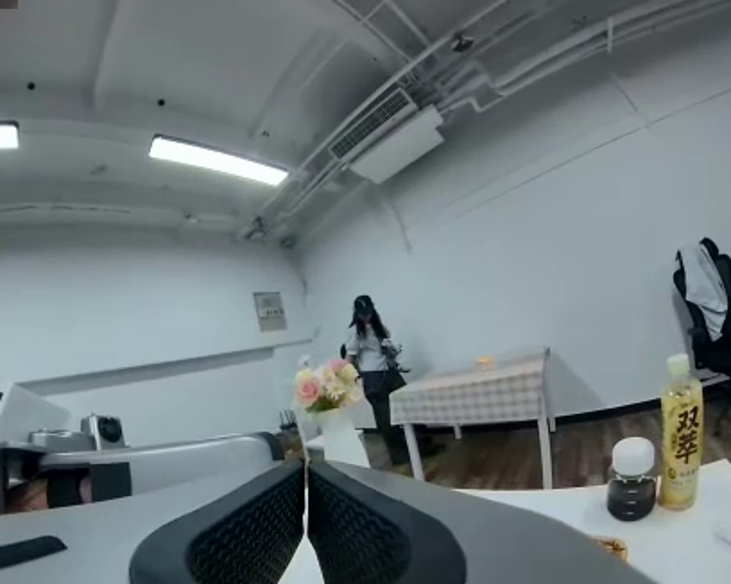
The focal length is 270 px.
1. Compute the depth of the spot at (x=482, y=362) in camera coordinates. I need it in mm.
Depth: 2173mm.
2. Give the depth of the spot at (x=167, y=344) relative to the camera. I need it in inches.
Maybe 89.3in.
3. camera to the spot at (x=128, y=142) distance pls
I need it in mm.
The depth is 1590mm.
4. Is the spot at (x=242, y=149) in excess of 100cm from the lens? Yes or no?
yes
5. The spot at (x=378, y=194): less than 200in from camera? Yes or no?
yes
